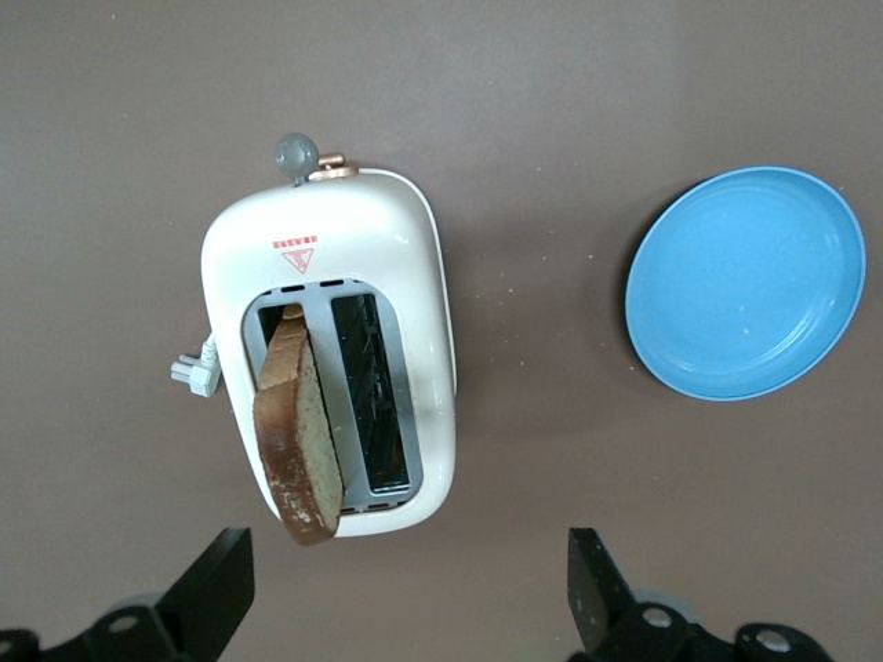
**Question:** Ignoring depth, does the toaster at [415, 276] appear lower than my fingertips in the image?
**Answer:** no

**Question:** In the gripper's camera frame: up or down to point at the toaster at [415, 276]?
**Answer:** up

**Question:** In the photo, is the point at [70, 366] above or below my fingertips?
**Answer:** above

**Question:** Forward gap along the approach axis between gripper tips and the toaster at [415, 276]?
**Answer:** 13.9 cm

